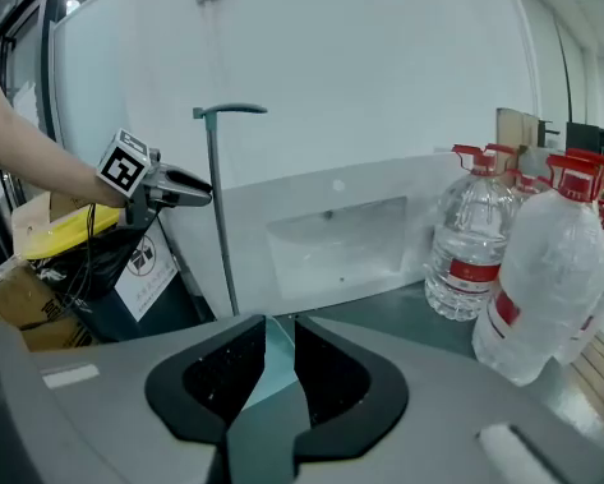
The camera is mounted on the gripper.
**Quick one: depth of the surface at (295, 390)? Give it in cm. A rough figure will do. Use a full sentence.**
The surface at (295, 390) appears at a camera distance of 47 centimeters.

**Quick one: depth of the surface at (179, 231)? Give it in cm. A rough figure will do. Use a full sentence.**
The surface at (179, 231) appears at a camera distance of 49 centimeters.

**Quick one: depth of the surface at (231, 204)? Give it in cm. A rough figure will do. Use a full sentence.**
The surface at (231, 204) appears at a camera distance of 48 centimeters.

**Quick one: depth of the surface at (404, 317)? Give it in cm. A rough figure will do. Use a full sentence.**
The surface at (404, 317) appears at a camera distance of 63 centimeters.

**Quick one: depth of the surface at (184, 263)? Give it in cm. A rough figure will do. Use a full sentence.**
The surface at (184, 263) appears at a camera distance of 59 centimeters.

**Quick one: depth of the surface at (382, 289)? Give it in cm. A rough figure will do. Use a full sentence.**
The surface at (382, 289) appears at a camera distance of 74 centimeters.

